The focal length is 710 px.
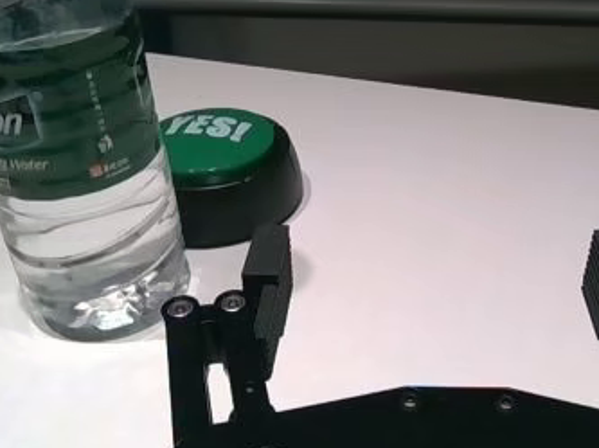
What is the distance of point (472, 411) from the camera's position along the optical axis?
4.43 inches

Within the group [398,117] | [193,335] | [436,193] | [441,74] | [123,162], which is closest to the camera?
[193,335]

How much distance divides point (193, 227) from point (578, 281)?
0.584 feet

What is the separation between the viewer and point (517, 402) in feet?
0.372

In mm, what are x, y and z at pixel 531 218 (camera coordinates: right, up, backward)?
(116, 2, -346)

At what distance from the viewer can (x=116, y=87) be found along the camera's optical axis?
245mm

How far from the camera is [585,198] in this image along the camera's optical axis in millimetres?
355

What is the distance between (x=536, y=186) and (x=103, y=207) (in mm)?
222

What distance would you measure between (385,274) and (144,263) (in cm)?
10.4

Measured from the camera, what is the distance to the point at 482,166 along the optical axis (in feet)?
1.274

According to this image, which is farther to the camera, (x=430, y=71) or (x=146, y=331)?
(x=430, y=71)

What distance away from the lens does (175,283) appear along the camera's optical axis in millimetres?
307

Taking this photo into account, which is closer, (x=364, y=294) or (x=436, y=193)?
(x=364, y=294)

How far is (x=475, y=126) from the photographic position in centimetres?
42.5

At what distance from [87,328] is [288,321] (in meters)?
0.078

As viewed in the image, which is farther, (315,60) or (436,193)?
(315,60)

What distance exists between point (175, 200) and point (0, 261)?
0.103 m

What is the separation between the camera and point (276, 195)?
351 mm

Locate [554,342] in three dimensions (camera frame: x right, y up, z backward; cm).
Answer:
(10.2, -4.8, -27.8)

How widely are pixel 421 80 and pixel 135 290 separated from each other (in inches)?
30.89

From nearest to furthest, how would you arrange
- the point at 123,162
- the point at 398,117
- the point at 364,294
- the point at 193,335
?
the point at 193,335
the point at 123,162
the point at 364,294
the point at 398,117

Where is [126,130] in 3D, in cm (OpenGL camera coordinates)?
(-6.0, 3.3, -25.6)

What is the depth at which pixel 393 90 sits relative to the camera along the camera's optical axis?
0.470 metres
